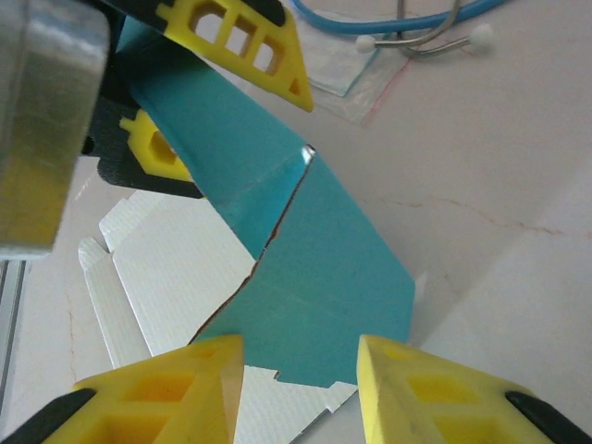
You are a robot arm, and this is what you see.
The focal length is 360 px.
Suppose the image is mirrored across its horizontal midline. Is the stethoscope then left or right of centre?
Right
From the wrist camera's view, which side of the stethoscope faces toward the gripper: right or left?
Left
